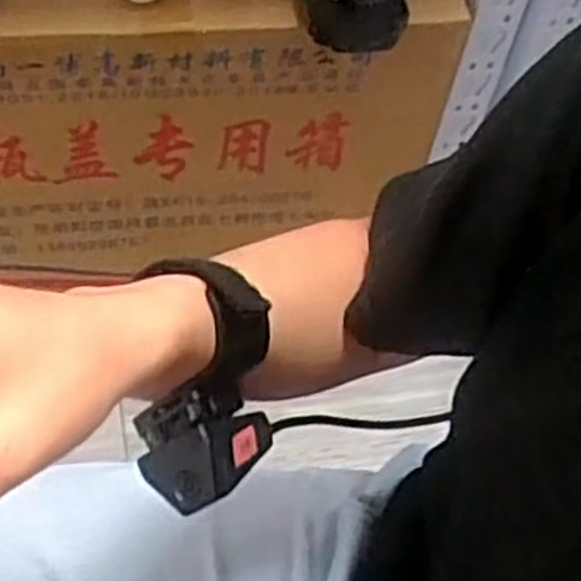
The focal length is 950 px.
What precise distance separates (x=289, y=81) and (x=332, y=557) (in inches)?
18.29

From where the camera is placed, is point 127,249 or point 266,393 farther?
point 127,249

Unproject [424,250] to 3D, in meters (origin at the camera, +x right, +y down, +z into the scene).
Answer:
(0.059, -0.017, 0.417)

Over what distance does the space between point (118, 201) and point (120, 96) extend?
164mm

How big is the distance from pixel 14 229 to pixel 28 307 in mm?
776

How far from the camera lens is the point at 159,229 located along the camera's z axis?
1.067 m

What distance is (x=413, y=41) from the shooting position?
0.881 meters

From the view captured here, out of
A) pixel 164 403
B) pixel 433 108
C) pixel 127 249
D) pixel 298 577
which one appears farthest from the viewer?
pixel 127 249

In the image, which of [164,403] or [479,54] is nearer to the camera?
[164,403]

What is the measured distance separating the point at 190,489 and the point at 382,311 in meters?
0.126

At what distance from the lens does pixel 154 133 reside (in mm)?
930

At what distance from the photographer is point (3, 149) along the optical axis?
93.1 centimetres

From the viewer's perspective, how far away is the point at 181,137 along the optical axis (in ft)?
3.085

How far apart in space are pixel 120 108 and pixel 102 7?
104mm

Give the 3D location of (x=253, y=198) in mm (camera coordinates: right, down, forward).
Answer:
(-41, -102, 1048)

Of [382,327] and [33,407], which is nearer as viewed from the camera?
[33,407]

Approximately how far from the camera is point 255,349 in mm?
392

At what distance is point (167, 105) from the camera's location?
89.5 cm

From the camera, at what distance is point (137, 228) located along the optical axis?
1.061 metres

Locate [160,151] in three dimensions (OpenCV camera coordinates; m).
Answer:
(-0.133, -0.141, 0.958)

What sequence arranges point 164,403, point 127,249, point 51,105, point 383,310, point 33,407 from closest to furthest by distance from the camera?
point 33,407 → point 164,403 → point 383,310 → point 51,105 → point 127,249

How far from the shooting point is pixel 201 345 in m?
0.358

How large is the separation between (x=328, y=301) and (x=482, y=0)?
1.674 ft
